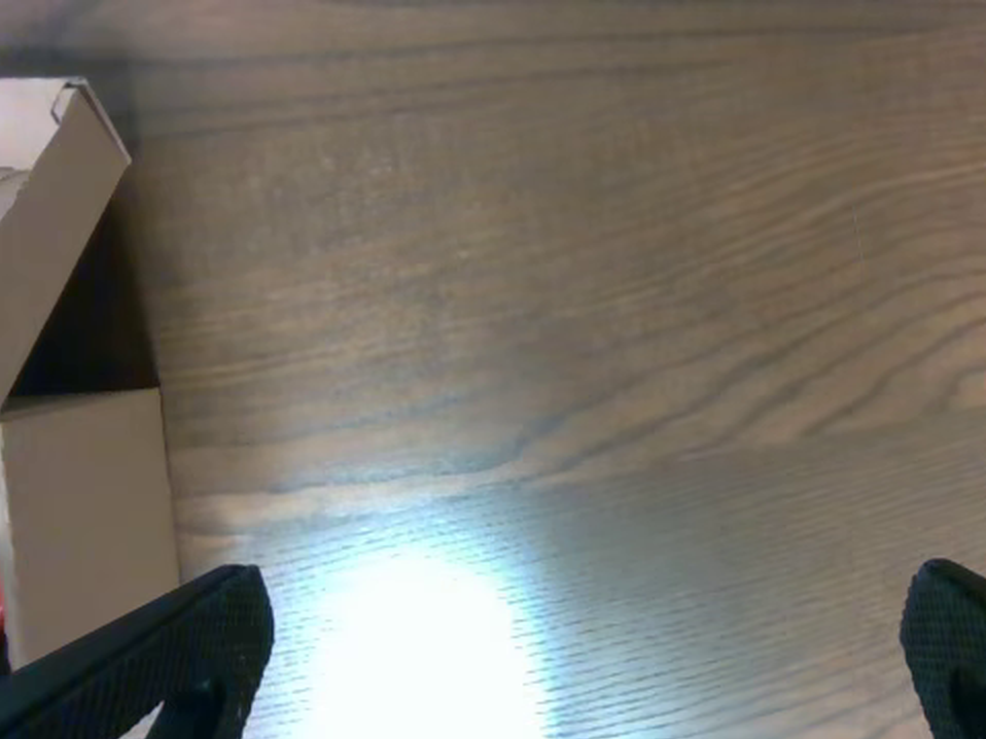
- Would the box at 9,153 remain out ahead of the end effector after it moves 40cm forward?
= No.
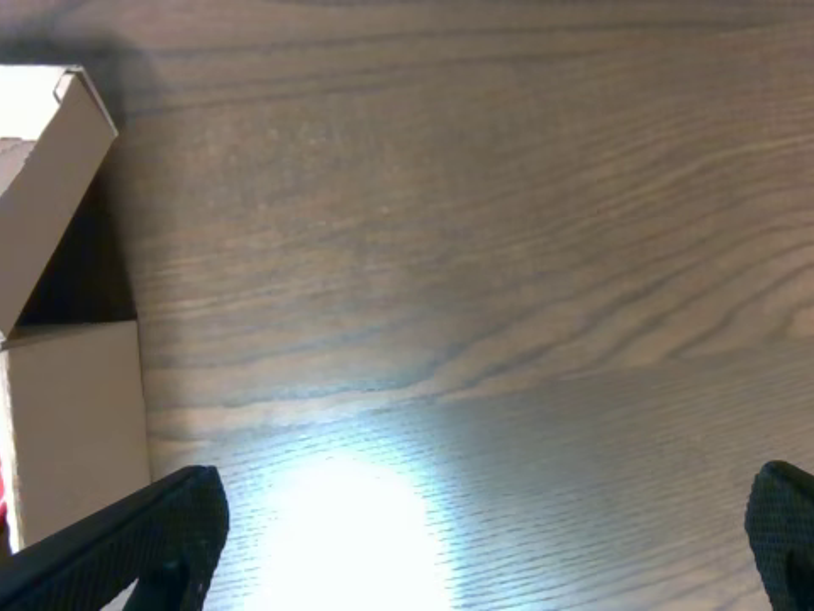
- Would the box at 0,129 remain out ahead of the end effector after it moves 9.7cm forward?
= Yes.
